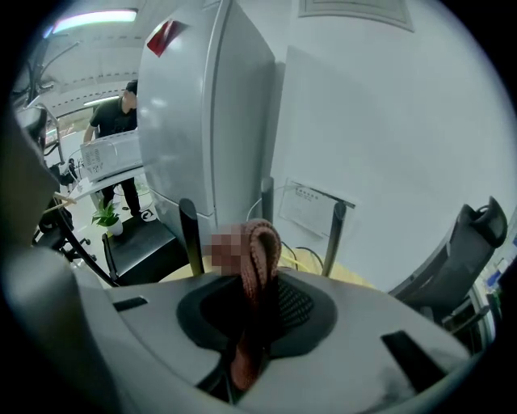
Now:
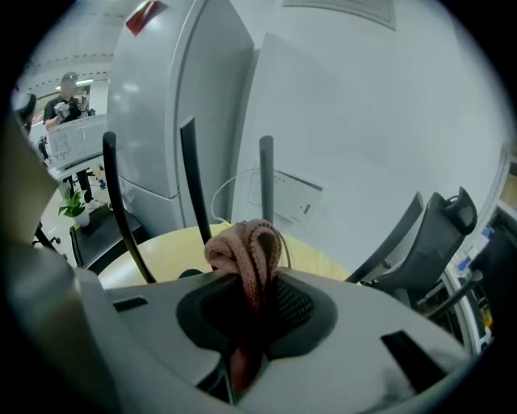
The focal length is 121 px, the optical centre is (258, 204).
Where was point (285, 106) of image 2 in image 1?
[316, 123]
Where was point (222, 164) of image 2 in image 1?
[252, 179]
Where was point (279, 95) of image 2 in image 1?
[310, 112]
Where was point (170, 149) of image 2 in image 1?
[207, 171]
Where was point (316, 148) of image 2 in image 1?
[349, 165]
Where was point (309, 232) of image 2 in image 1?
[340, 248]
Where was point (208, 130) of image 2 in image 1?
[240, 149]
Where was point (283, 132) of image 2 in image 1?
[315, 149]
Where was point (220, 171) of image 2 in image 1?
[250, 186]
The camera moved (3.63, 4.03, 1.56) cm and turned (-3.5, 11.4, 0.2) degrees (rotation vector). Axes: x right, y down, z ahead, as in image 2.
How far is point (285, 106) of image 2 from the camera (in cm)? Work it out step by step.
Match in image 1: (316, 123)
Lens distortion: too large to triangulate
Depth by eye ≈ 37.7 cm
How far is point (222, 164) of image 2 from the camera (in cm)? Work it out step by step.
Match in image 1: (252, 179)
Lens distortion: small
With the camera's turn undone = (252, 179) rotated by (3.5, -11.4, -0.2) degrees = (227, 170)
Disparity in y = 170 − 164 = 6 px, too small to triangulate
Depth by eye ≈ 71.6 cm
